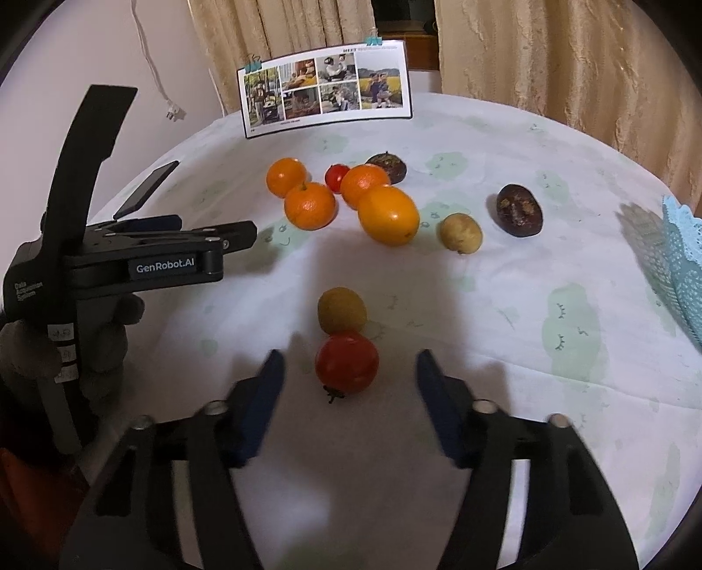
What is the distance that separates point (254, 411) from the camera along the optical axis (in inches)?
3.03

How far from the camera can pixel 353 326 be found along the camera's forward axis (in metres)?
0.131

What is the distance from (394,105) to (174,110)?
85.4 cm

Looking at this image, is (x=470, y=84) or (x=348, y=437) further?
(x=470, y=84)

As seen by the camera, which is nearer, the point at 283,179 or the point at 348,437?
the point at 348,437

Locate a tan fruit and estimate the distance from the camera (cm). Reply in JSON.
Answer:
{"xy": [461, 233], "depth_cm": 15.6}

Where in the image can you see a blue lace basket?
[679,262]

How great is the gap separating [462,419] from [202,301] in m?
0.178

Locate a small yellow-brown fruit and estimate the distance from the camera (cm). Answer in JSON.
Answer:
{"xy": [341, 310], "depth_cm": 13.1}

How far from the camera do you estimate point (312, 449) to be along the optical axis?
10.8 cm

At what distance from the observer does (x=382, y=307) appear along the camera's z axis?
15.3 centimetres

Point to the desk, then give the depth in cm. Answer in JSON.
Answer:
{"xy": [504, 359], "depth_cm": 12.1}

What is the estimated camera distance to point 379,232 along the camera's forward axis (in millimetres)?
170

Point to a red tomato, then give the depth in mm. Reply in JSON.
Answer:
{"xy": [346, 362], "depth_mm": 109}

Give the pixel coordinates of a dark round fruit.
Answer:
[387, 166]

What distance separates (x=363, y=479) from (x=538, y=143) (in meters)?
0.448

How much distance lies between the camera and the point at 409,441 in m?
0.105

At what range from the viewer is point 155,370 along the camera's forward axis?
0.143m

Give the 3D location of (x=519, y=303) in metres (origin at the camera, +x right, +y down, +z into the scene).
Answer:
(0.103, 0.009, 0.139)

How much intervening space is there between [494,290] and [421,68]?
2.506ft

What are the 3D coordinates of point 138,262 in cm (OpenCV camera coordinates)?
(-8.7, -1.1, 8.7)

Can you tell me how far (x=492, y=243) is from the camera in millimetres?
171

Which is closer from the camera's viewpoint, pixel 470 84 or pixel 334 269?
pixel 334 269
